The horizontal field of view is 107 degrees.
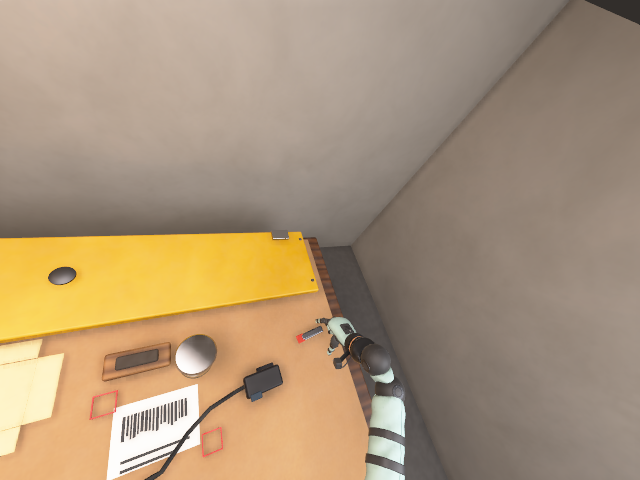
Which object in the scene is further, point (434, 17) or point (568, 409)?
point (568, 409)

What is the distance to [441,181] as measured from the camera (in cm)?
149.4

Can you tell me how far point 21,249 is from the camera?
0.723m

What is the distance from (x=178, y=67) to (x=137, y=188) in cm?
61.2

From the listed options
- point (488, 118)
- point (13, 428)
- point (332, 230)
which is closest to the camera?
point (13, 428)

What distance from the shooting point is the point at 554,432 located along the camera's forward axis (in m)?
1.064

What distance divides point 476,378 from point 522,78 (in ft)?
5.158

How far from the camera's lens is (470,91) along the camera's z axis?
1.211 m

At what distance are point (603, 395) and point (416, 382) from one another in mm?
990

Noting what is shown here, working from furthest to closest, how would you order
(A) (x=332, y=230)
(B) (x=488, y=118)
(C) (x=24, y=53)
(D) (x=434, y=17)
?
(A) (x=332, y=230) > (B) (x=488, y=118) > (D) (x=434, y=17) > (C) (x=24, y=53)

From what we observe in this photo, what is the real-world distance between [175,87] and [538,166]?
60.34 inches

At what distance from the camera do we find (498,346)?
1248 mm

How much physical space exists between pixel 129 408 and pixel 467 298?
5.140 ft

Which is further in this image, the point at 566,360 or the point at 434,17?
the point at 566,360

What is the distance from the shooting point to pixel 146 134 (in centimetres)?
92.7

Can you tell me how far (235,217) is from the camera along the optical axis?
1.498m

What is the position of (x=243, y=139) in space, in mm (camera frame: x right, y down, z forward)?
(-344, -452, 1065)

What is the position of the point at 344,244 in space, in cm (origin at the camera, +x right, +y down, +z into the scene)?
(23.9, 4.4, 230.9)

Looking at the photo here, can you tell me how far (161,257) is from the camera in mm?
867

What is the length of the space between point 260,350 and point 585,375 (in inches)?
51.96

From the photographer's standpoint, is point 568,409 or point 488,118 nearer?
point 568,409

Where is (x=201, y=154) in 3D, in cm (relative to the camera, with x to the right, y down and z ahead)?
(-53.4, -38.5, 106.7)

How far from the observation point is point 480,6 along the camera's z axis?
2.929ft
